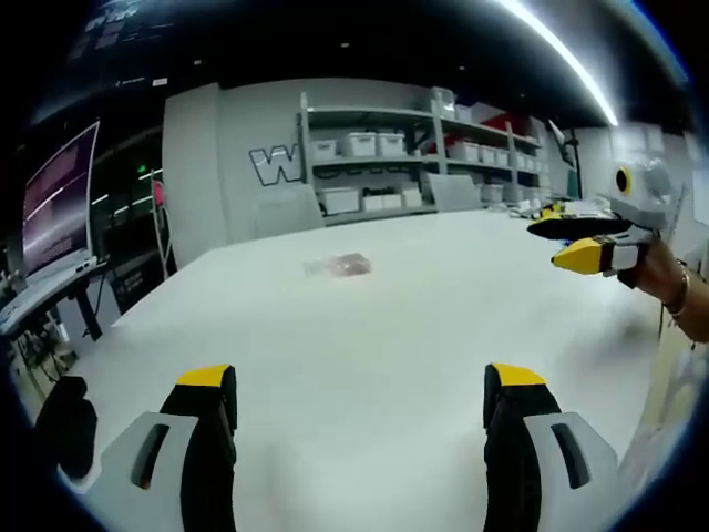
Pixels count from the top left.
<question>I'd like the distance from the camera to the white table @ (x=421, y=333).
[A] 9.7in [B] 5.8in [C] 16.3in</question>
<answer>[A] 9.7in</answer>
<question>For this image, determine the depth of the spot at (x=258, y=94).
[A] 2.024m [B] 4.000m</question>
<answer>[A] 2.024m</answer>
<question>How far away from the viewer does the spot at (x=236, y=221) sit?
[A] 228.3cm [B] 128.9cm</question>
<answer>[A] 228.3cm</answer>
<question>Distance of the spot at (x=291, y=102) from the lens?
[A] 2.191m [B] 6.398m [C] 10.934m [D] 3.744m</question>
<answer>[A] 2.191m</answer>
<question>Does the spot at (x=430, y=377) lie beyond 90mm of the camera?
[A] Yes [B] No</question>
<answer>[A] Yes</answer>
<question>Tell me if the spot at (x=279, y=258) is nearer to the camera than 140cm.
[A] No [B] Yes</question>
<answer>[B] Yes</answer>
